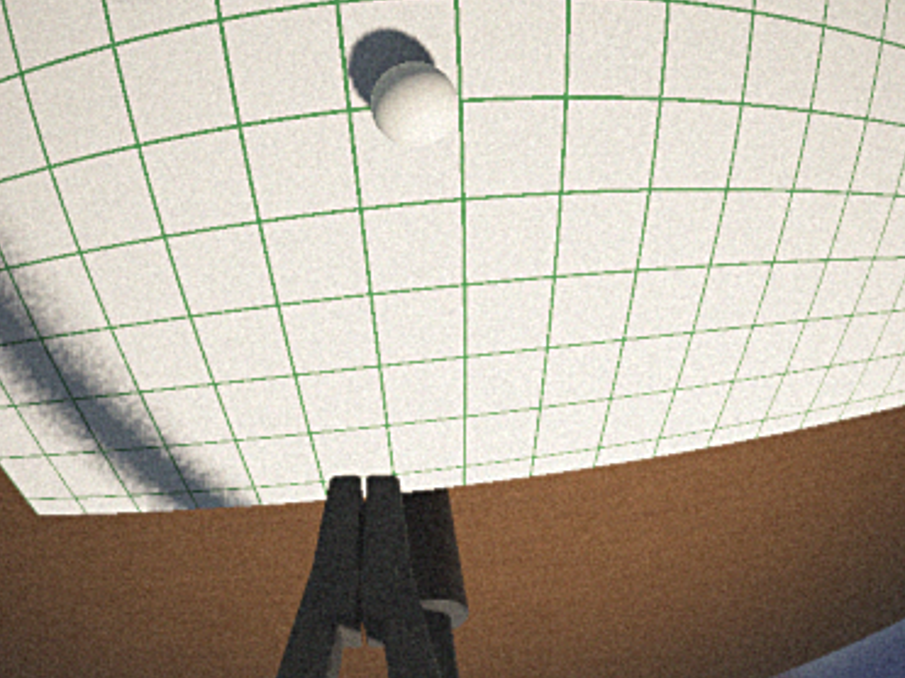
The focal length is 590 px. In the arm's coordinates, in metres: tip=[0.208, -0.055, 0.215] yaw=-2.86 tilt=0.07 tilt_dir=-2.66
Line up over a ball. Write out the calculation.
Ball: at (413, 103)
Where the gripper would land: (352, 169)
Gap right in the picture ≈ 0.028 m
Gap up in the picture ≈ 0.044 m
Picture right, in the arm's axes = (cos(yaw), sin(yaw)) = (cos(-2.86), sin(-2.86)) = (-0.961, -0.278)
Picture up, in the arm's axes = (-sin(yaw), cos(yaw)) = (0.278, -0.961)
Move = gap right × picture right + gap up × picture up = 0.028 × (-0.961, -0.278) + 0.044 × (0.278, -0.961) = (-0.015, -0.050) m
New position = tip + move = (0.208, -0.055) + (-0.015, -0.050) = (0.193, -0.105) m
Length of the move = √((-0.015)² + (-0.050)²) = 0.052 m
Already lined up (within 0.02 m)? 0.052 ≥ 0.02, so no
